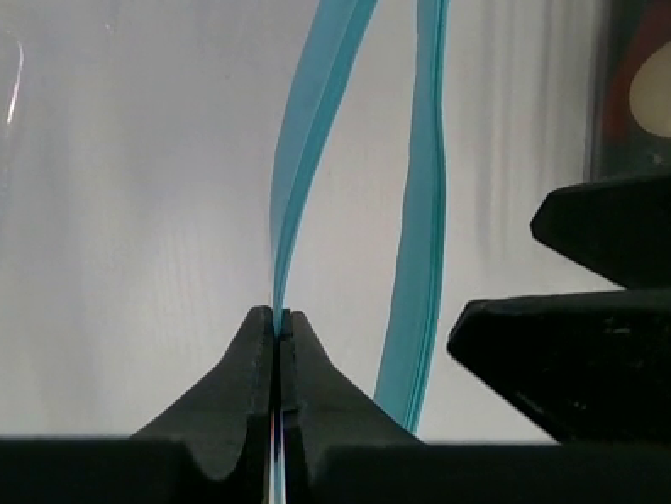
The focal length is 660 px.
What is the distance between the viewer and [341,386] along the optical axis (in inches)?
3.91

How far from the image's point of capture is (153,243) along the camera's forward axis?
0.989 ft

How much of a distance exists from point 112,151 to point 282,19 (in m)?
0.101

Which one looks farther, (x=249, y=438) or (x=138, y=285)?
(x=138, y=285)

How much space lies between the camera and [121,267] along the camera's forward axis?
0.297m

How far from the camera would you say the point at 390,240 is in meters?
0.357

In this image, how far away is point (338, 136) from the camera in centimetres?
33.2

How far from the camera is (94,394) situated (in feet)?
0.990

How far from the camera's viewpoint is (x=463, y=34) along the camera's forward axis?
355mm

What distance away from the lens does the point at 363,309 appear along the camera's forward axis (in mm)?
357

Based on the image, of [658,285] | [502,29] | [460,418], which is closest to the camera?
[658,285]

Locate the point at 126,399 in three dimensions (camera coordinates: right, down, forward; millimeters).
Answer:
(-100, 70, 309)

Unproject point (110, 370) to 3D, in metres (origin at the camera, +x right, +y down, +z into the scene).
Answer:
(-0.105, 0.056, 0.303)

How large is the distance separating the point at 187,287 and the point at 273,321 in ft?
0.612

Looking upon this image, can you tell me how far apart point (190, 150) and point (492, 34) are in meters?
0.178

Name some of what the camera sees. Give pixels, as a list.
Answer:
- zipper [331,85]

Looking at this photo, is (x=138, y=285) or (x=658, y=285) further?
(x=138, y=285)

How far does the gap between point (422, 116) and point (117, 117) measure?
157 mm
